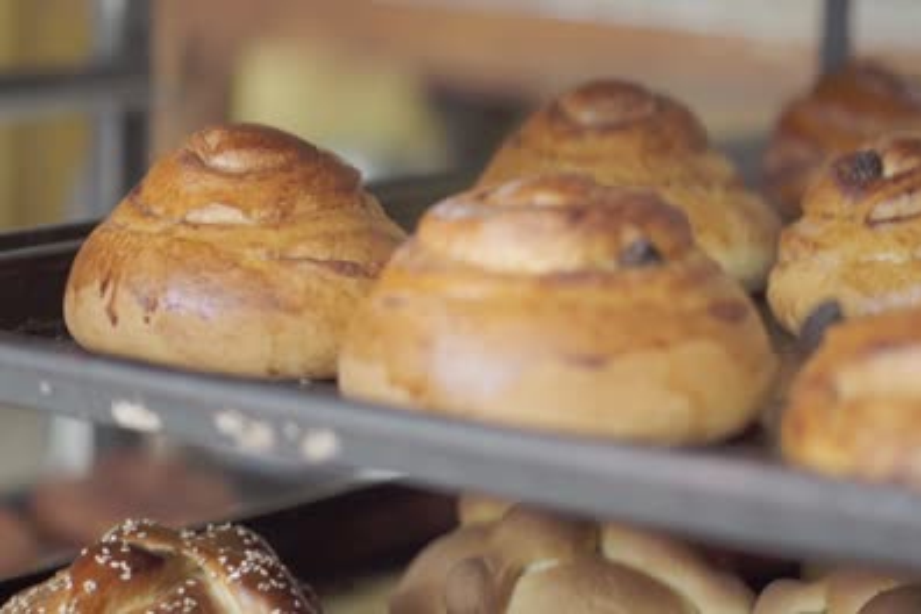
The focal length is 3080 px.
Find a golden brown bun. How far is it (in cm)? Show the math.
Location: (563, 319)
Edges: (368, 301), (768, 343)
Apparent span = √((768 − 368)² + (343 − 301)²) = 402 px
Actual span ≈ 11.2 cm
Depth = focal length × actual span ÷ apparent span = 3080 × 11.2 ÷ 402 = 85.8 cm
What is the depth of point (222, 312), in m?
0.941
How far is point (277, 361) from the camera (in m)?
0.938
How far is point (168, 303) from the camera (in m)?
0.946
